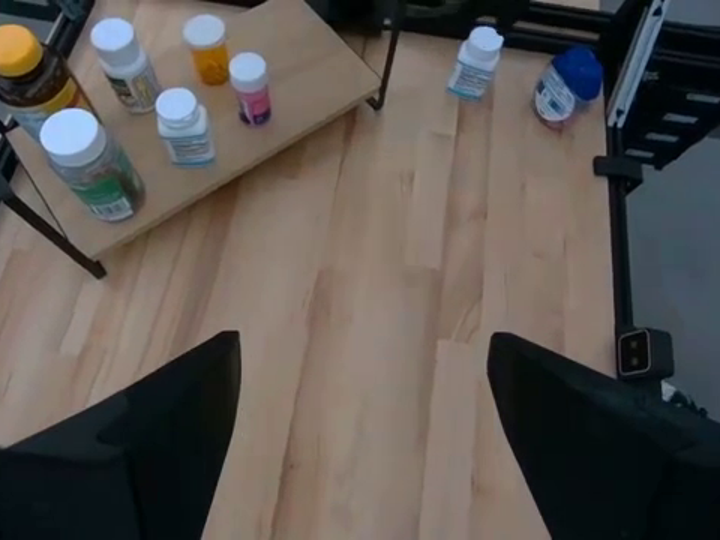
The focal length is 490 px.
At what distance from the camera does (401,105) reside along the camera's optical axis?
0.648 metres

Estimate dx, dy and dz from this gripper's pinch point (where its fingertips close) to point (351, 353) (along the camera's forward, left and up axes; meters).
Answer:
(0.409, 0.012, -0.069)

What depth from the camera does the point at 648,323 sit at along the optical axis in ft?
4.920

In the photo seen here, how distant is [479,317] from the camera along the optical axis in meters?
0.548

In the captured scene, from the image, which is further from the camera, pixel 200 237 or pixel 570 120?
pixel 570 120

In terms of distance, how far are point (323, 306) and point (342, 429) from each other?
0.431ft

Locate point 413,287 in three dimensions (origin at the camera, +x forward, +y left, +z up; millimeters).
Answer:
(554, -59, -20)

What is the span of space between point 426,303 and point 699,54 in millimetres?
554

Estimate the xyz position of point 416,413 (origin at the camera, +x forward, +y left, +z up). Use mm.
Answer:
(503, -57, -147)

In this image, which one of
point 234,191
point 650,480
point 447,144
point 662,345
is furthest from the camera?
point 447,144

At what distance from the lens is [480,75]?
0.623 m

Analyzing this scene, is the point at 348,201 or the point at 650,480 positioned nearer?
the point at 650,480

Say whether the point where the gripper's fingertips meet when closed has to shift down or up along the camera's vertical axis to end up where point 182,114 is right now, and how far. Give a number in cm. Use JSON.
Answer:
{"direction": "up", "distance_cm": 17.0}

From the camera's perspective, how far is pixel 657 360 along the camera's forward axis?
1.622 ft

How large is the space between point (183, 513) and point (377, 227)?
0.515 meters

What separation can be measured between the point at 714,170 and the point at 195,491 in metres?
2.116

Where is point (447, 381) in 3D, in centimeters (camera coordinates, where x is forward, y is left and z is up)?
(51.8, -9.2, -11.8)

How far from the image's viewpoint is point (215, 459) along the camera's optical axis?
0.284ft

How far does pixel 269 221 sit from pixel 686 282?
150.2 centimetres

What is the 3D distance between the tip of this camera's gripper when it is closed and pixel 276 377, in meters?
0.412

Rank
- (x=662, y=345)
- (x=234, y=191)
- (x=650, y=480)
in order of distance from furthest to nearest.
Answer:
(x=234, y=191) → (x=662, y=345) → (x=650, y=480)

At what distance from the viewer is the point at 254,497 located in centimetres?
45.7

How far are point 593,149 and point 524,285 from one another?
225 millimetres

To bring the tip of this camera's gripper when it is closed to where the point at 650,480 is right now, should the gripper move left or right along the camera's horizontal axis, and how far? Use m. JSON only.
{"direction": "right", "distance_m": 0.034}

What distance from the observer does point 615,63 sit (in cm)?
69.0

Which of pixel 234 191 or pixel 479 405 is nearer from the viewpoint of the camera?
pixel 479 405

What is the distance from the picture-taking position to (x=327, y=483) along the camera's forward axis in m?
0.469
